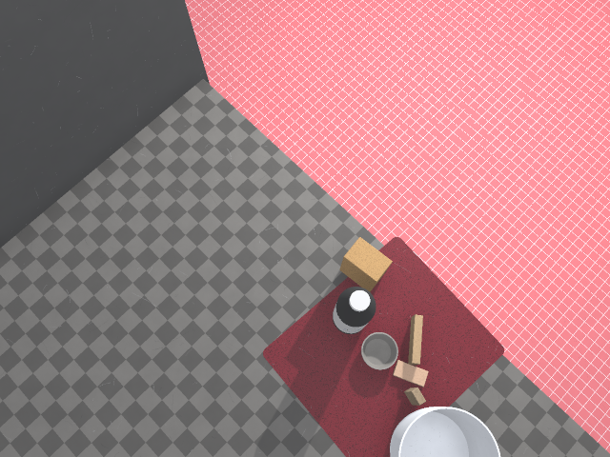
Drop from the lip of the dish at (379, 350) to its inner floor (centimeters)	2.4
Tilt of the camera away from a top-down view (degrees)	17
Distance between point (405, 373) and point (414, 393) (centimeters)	6.6
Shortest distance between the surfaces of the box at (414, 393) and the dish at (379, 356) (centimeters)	4.8
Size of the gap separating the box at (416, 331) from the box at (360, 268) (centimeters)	8.5
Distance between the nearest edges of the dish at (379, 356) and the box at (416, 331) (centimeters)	2.3
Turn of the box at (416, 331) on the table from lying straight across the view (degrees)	83
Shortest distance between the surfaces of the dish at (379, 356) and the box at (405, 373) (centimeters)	0.7
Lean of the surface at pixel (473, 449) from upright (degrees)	7
